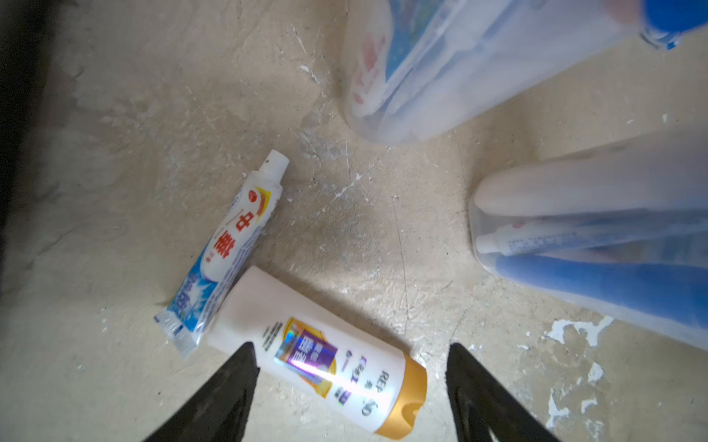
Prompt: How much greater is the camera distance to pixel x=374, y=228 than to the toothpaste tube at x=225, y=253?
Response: 1.3 in

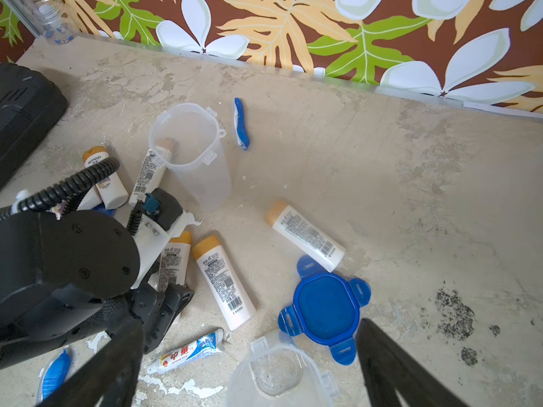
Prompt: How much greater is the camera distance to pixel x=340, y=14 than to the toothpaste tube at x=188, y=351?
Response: 4.5 in

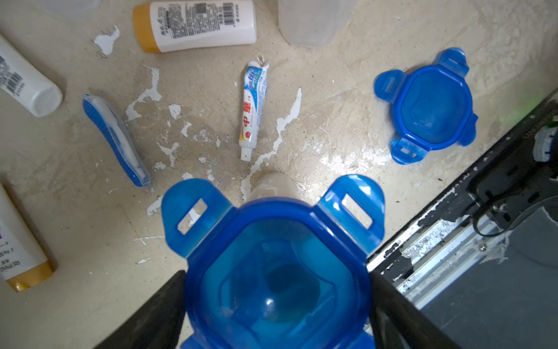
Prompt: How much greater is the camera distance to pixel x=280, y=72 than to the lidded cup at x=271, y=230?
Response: 5.3 in

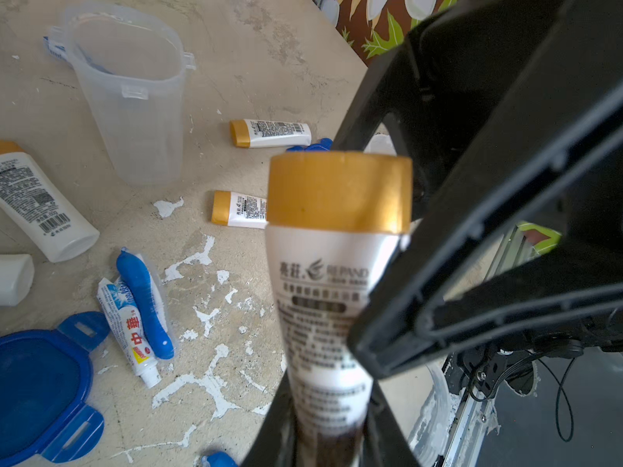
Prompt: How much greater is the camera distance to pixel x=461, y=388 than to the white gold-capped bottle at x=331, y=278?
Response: 12.0 in

